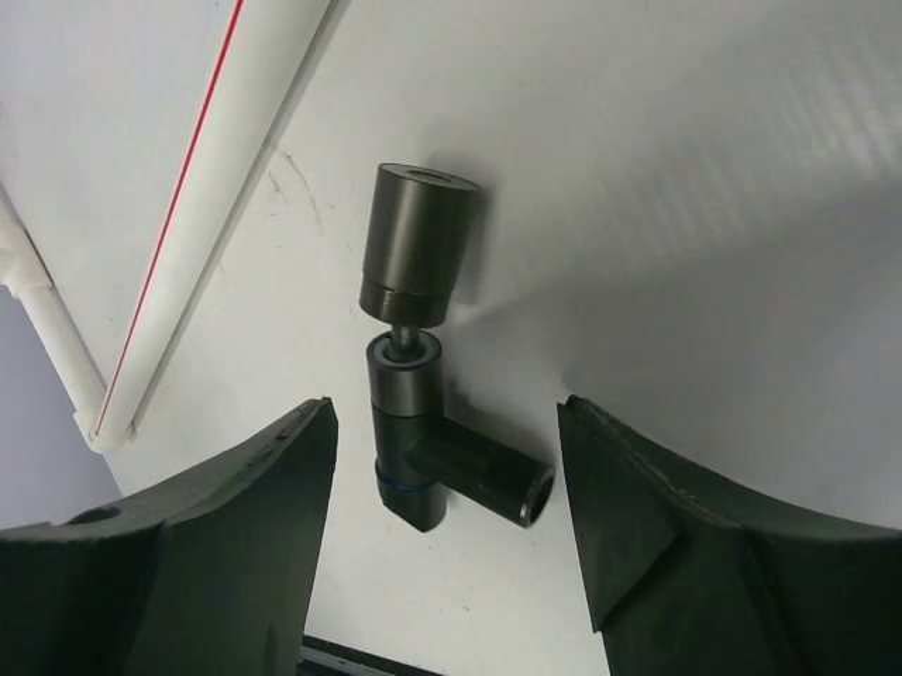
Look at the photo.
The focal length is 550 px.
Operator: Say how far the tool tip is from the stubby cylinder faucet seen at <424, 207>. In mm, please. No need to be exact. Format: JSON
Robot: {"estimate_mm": 54}
